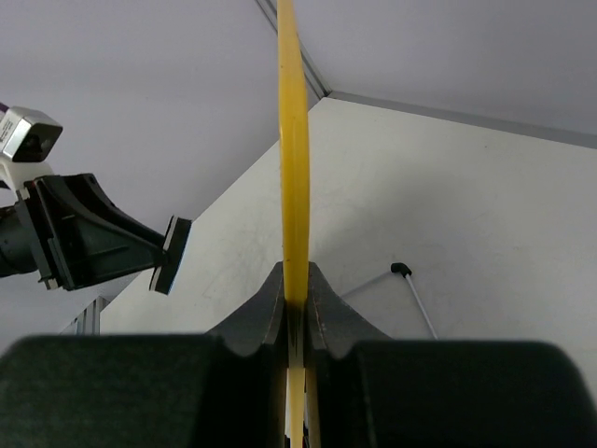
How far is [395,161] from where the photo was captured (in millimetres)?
548

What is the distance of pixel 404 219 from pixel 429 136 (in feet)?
0.512

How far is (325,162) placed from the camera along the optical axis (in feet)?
2.166

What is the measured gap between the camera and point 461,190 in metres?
0.442

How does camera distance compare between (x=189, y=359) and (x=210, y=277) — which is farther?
(x=210, y=277)

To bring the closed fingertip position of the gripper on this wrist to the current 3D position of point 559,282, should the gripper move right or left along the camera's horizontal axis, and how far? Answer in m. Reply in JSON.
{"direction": "right", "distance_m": 0.230}

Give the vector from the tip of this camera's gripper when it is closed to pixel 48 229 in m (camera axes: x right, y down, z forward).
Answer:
(-0.212, -0.017, 0.158)

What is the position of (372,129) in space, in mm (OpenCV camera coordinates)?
(128, -175, 639)

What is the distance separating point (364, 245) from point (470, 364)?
1.486ft

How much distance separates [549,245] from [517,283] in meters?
0.049

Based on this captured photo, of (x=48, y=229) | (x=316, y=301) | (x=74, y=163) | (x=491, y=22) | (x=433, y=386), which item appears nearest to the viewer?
(x=433, y=386)

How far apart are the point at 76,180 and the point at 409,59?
1.562 ft

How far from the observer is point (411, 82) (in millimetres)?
583

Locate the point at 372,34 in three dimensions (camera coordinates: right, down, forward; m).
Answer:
(0.115, -0.307, 0.569)

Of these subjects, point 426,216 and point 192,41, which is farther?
point 192,41

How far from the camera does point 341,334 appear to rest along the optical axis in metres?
0.076

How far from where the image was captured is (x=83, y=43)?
2.134 ft

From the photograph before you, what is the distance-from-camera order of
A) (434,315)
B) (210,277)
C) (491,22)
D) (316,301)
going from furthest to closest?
(210,277) → (491,22) → (434,315) → (316,301)

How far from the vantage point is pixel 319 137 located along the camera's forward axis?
73.1 cm

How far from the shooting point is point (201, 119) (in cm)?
79.2

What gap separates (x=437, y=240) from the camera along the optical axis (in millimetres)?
418

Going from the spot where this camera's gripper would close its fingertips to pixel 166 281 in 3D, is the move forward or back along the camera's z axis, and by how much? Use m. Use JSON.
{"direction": "forward", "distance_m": 0.189}

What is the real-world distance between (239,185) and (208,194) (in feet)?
0.354

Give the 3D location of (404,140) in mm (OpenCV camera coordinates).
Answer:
(164, -138, 567)

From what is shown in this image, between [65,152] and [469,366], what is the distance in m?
0.839

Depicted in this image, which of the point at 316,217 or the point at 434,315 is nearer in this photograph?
the point at 434,315

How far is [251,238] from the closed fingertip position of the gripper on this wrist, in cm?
49.9
